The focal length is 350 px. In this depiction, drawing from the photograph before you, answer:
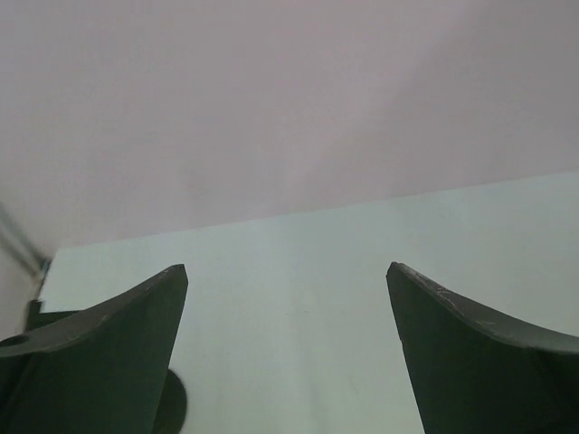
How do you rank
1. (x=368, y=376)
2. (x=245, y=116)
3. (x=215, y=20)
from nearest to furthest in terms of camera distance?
1. (x=215, y=20)
2. (x=368, y=376)
3. (x=245, y=116)

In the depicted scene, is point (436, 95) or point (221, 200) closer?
point (436, 95)

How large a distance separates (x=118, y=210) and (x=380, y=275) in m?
0.439

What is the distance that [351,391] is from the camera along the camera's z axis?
43.8 centimetres

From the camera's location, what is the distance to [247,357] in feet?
1.553

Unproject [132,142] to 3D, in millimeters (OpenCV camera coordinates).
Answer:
(-227, -110, 499)

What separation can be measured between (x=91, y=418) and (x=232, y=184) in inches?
20.41

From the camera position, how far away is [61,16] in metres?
0.379

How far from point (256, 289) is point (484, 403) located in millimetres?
488

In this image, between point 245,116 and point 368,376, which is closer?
point 368,376

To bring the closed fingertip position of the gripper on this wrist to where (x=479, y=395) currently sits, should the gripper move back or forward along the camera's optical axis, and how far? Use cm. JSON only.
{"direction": "back", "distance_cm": 7.3}

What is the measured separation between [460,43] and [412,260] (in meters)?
0.324

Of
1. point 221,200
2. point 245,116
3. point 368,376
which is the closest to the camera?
point 368,376

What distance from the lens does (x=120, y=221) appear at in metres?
0.598

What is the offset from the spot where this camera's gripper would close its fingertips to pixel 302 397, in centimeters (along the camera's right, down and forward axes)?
(1.4, 20.3, 28.7)

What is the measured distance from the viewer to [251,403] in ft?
1.421

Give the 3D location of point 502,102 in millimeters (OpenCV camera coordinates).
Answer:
(335, -187, 558)

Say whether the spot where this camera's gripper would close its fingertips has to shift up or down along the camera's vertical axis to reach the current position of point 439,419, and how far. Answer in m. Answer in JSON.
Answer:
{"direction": "down", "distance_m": 0.038}

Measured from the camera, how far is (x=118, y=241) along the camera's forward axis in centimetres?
62.8

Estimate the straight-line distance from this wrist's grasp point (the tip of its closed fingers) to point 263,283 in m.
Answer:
0.417

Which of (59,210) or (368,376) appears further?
(59,210)

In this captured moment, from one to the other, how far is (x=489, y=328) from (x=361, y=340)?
0.436 metres

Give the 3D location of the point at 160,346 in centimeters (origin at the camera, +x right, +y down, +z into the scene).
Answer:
(-4.4, 4.2, 11.7)

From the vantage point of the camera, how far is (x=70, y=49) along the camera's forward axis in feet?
1.320

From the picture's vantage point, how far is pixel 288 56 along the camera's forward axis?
451mm

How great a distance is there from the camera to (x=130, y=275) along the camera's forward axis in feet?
1.889

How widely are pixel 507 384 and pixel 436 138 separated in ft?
1.913
